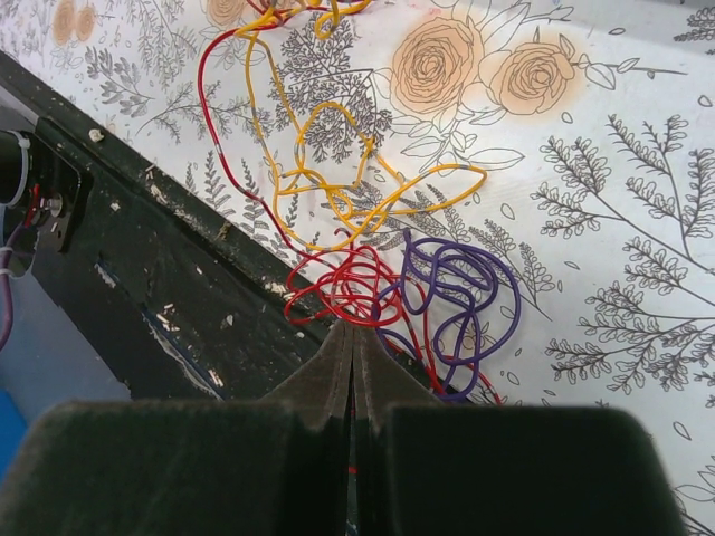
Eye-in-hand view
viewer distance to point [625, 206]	14.0 cm
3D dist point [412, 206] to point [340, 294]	5.1 cm
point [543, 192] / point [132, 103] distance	28.2 cm
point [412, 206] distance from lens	18.1 cm
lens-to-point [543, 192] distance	15.3 cm
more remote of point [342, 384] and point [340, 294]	point [340, 294]
